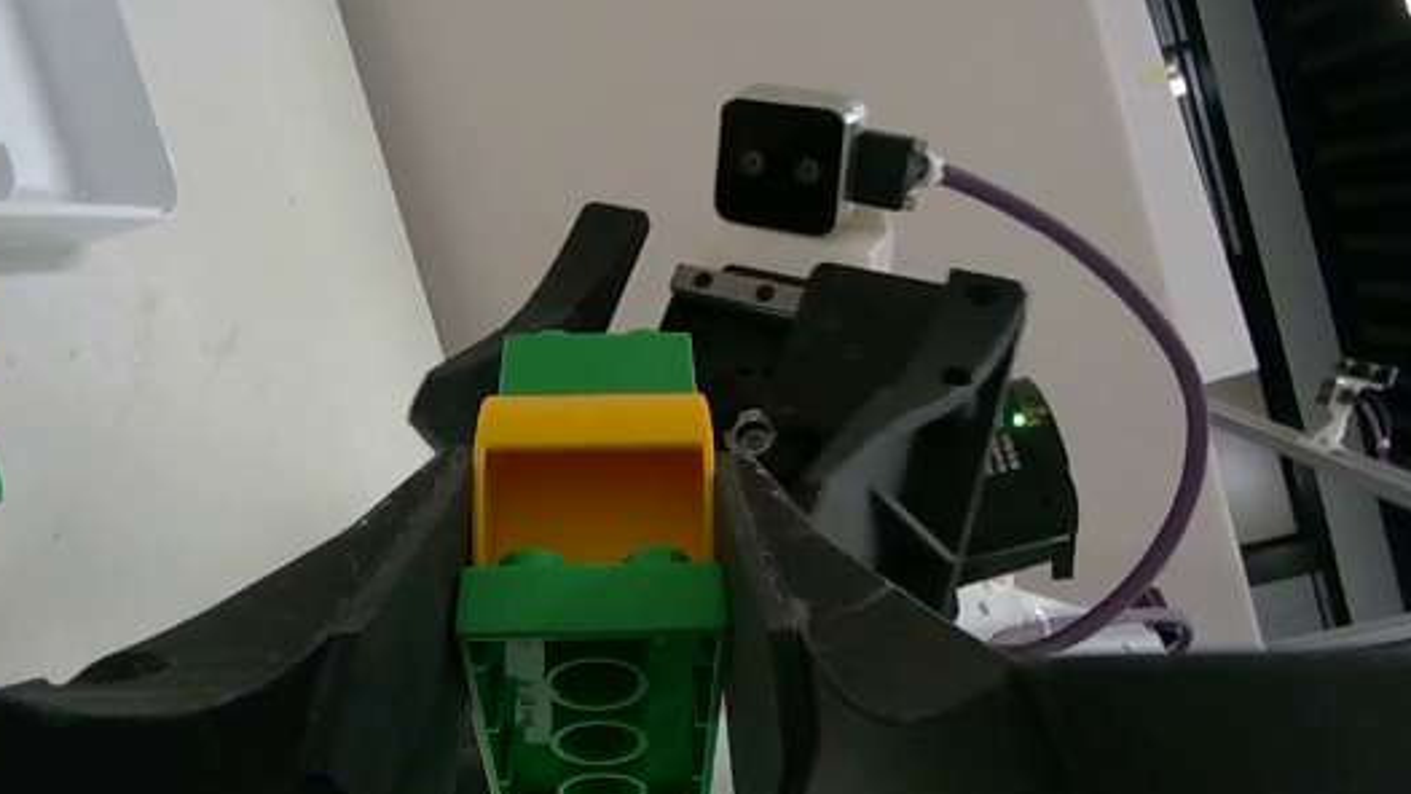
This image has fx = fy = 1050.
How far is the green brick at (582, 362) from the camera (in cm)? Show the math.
Physical size ≈ 3.0 cm
Edge pixels: (502, 362), (693, 362)
Size in the image = 693 - 502 = 191 px
Distance from the camera = focal length · physical size / size in the image = 1050 · 3.0 / 191 = 16.5 cm
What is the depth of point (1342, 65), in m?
3.232
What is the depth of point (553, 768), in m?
0.150
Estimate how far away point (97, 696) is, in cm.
6.2
